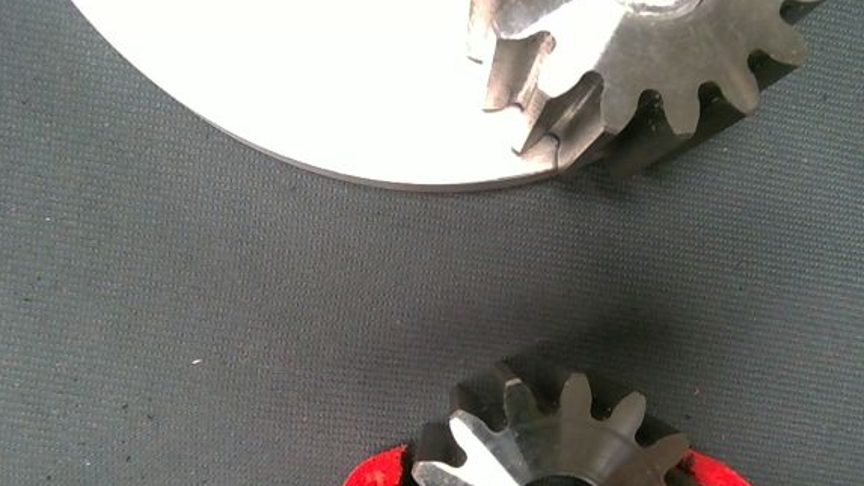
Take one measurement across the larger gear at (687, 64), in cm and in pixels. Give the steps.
Actual size ≈ 3.8 cm
Edge pixels: (489, 64), (799, 64)
Size in the image = 799 - 489 = 310 px
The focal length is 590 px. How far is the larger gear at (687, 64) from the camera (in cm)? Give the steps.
Depth = focal length · actual size / size in the image = 590 · 3.8 / 310 = 7.2 cm
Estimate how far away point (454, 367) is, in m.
0.102
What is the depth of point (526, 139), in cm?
8.9
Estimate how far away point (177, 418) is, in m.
0.098
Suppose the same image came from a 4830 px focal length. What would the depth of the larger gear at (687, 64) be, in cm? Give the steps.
Depth = focal length · actual size / size in the image = 4830 · 3.8 / 310 = 59.2 cm
